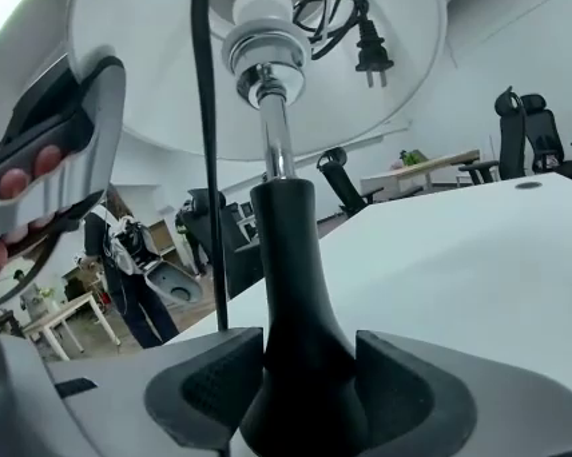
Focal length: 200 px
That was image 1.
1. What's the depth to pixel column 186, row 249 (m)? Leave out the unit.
4.32
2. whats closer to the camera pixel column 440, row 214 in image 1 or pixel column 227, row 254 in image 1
pixel column 440, row 214 in image 1
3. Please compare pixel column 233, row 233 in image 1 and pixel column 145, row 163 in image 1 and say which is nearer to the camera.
pixel column 233, row 233 in image 1
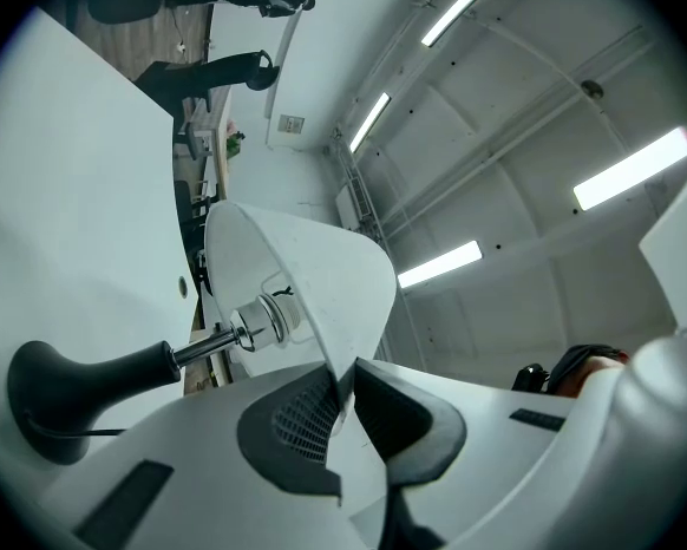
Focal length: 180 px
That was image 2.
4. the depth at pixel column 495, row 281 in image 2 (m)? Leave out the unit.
2.08
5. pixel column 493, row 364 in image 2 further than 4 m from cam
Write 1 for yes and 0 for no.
0
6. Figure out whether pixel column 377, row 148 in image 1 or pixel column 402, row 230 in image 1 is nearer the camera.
pixel column 402, row 230 in image 1
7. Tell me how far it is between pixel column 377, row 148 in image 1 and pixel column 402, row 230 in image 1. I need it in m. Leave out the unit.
4.51
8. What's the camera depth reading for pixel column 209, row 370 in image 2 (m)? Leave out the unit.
2.07
